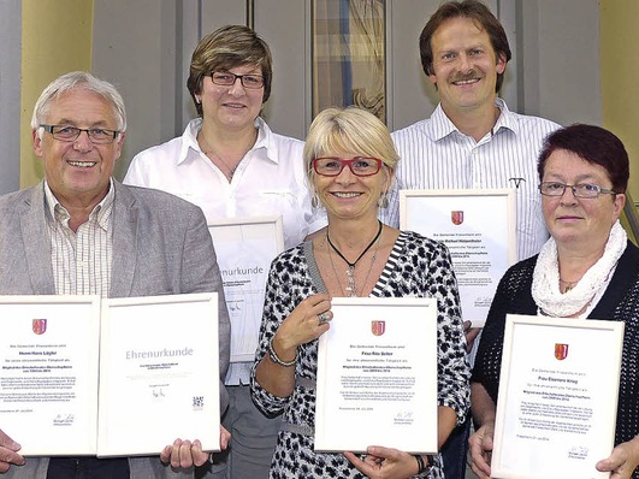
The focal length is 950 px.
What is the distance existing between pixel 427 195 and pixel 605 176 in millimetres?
696

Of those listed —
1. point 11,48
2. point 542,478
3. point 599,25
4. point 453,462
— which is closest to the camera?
point 542,478

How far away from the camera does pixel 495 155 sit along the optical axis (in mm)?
3754

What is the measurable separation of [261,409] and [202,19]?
3245 mm

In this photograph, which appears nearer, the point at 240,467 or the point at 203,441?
the point at 203,441

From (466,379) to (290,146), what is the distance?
1426 millimetres

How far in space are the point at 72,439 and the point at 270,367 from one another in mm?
606

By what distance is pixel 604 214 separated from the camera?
2.82 metres

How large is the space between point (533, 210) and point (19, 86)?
2.25 metres

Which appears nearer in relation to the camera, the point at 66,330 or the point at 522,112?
the point at 66,330

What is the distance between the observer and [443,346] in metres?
2.81

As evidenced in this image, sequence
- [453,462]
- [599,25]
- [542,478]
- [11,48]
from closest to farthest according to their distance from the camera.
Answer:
[542,478]
[453,462]
[11,48]
[599,25]

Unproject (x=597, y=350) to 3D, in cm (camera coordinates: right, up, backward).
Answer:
(77, -31, -262)

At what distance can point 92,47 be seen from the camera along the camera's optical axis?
5.54 meters

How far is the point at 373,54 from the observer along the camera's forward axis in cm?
561

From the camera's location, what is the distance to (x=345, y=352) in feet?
8.93

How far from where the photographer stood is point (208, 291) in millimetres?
2983

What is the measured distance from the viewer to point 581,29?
550 cm

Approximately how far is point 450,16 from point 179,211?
147cm

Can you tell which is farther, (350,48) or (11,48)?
(350,48)

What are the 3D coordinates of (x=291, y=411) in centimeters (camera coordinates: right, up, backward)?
(-8, -53, -290)

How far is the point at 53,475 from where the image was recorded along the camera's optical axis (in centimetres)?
282

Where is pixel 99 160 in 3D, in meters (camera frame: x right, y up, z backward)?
(-0.69, 0.25, -2.97)
